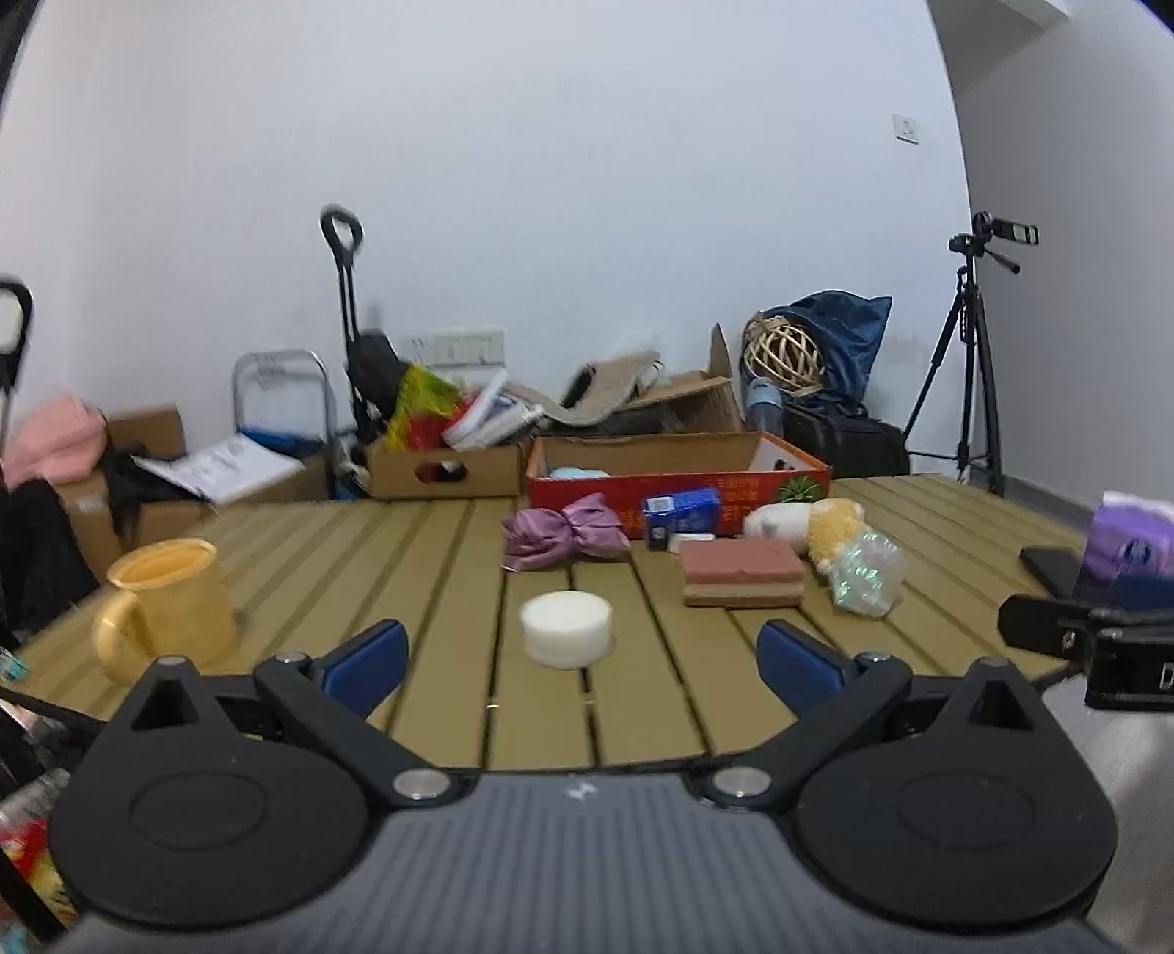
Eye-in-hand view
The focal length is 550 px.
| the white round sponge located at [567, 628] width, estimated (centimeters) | 6.0 |
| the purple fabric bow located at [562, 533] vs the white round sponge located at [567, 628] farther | purple fabric bow |
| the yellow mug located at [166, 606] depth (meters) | 0.298 |
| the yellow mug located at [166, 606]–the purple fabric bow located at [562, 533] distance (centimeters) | 34.4 |
